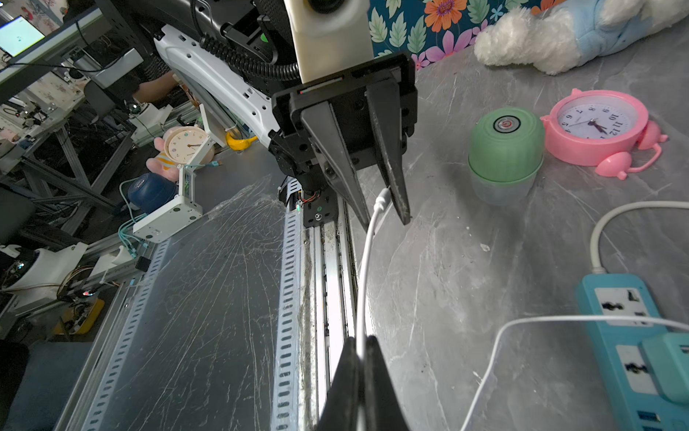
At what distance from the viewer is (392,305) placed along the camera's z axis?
353 millimetres

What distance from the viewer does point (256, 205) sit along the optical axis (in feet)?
1.97

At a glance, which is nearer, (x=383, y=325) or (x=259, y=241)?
(x=383, y=325)

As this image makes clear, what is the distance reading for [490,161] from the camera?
11.64 inches

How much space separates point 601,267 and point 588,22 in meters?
0.36

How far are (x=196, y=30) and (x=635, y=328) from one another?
1.737 feet

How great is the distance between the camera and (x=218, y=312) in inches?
18.62

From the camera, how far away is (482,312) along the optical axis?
30.4cm

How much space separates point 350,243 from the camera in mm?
439

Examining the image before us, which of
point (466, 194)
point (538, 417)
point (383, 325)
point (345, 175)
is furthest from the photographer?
point (466, 194)

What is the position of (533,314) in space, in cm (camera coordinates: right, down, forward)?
(22.1, 10.8, 28.2)

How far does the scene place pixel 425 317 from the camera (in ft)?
1.07

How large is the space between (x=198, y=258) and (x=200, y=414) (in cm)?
29.5

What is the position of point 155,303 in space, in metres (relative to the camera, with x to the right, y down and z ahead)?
(-0.410, 0.178, 0.559)

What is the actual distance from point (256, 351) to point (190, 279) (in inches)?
10.16

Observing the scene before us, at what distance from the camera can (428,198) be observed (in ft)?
1.38

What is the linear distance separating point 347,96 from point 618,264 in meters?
0.36

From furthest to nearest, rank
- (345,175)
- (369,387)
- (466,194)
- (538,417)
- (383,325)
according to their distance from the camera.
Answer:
(466,194) > (383,325) > (538,417) > (345,175) > (369,387)

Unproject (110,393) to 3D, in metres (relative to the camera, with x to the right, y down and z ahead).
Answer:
(-0.427, 0.302, 0.478)

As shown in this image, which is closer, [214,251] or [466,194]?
[466,194]

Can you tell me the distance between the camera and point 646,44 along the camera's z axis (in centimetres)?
40.2
